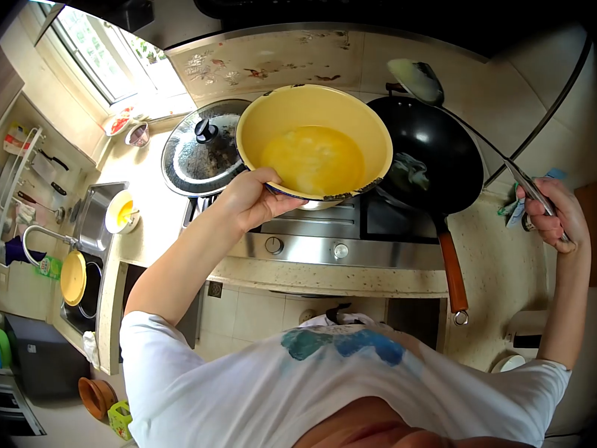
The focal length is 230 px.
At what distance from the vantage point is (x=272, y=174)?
294 mm

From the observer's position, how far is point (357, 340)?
300mm

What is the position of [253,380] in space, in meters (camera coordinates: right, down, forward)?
(-0.047, 0.164, 0.198)

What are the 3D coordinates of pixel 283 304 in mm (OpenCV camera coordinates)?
(-89, 480, 1323)

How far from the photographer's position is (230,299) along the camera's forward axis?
1.37 meters

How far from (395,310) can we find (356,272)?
29.00 inches

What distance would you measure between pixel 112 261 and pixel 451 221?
44.57 inches

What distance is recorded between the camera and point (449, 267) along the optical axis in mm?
326

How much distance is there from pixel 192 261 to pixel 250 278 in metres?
0.32

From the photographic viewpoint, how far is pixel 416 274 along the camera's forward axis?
521mm

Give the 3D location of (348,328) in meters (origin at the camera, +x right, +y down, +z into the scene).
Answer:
(0.086, 0.177, 0.356)

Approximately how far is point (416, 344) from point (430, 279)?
30.5 centimetres

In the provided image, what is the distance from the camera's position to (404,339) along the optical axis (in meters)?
0.29

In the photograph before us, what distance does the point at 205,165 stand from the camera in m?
0.48

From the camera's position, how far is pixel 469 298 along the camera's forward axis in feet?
1.56

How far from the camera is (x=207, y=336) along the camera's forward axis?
1.30 meters

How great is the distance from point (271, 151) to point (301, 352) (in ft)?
1.17
